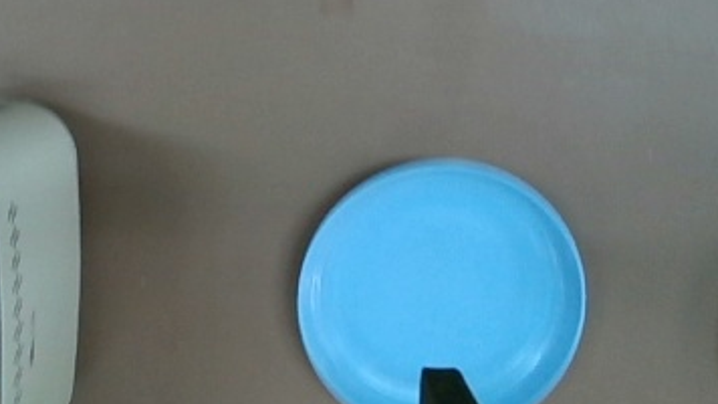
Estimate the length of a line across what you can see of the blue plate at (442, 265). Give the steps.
True span ~ 19.7 cm
Opposite edges: (298, 311), (583, 279)
Span in the image = sqrt((583 - 298)**2 + (311 - 279)**2) = 287 px
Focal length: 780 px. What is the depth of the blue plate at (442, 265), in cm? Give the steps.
Distance from the camera = focal length * true span / span in the image = 780 * 19.7 / 287 = 53.5 cm
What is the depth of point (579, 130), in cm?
54.8
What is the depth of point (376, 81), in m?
0.55
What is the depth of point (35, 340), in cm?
45.6
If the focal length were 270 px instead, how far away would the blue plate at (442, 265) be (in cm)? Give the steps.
Distance from the camera = focal length * true span / span in the image = 270 * 19.7 / 287 = 18.5 cm
